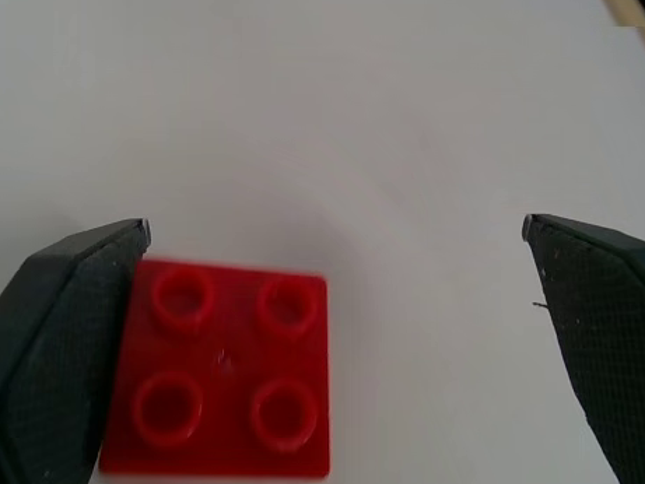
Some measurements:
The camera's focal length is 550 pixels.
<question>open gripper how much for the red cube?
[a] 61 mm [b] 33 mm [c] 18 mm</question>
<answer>b</answer>
